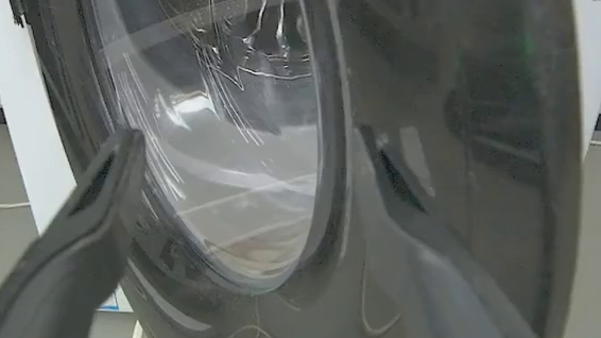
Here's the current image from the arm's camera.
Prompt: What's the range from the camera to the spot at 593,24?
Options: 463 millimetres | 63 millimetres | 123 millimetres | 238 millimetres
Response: 463 millimetres

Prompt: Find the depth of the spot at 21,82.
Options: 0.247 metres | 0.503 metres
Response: 0.503 metres

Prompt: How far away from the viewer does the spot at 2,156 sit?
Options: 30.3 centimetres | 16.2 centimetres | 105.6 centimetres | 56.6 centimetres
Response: 105.6 centimetres

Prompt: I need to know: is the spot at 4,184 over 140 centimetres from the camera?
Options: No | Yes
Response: No

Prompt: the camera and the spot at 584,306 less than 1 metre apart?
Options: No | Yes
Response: Yes

